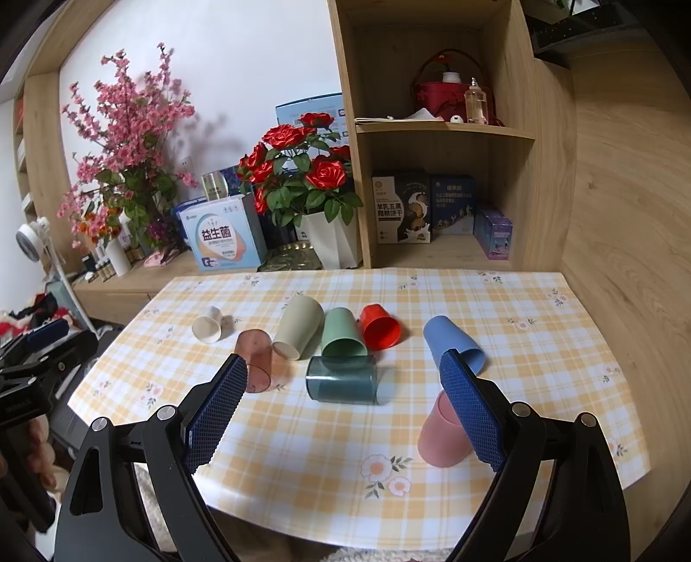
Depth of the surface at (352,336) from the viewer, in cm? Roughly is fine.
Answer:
39 cm
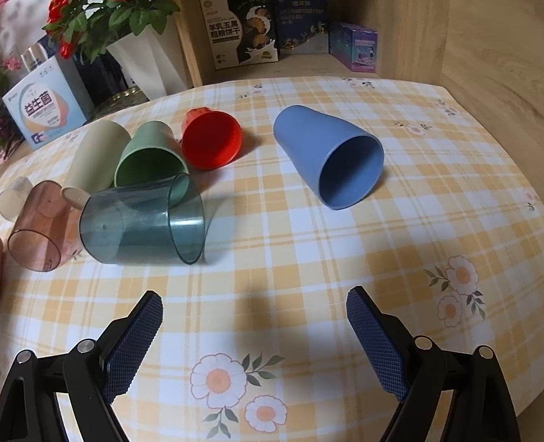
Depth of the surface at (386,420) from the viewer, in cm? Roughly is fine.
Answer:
11 cm
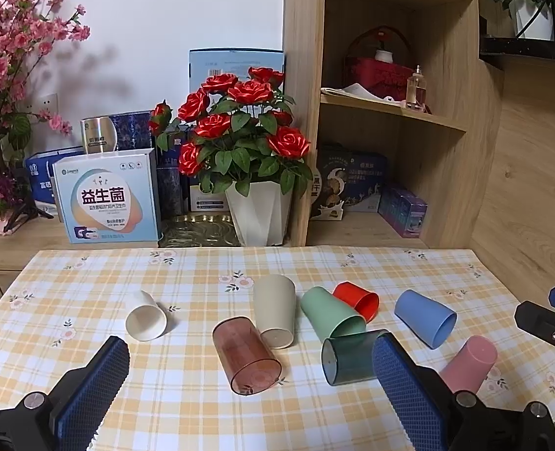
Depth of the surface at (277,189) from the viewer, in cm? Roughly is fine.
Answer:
66 cm
